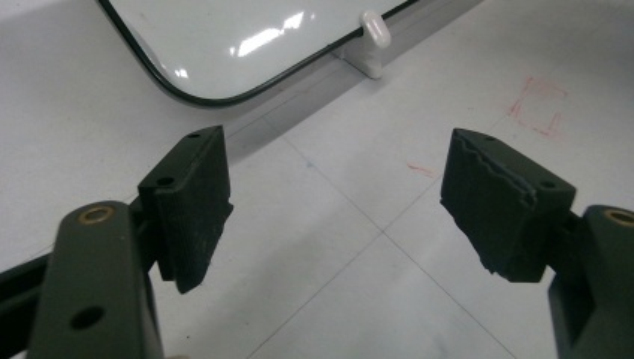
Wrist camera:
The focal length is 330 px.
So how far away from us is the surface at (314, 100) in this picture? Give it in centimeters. 19.4
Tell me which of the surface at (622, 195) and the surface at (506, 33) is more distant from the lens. surface at (506, 33)
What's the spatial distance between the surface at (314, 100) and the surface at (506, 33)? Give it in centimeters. 15.7
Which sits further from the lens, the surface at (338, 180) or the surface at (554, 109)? surface at (554, 109)
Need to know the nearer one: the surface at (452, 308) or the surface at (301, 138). surface at (452, 308)
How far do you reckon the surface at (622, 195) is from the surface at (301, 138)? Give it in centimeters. 17.0
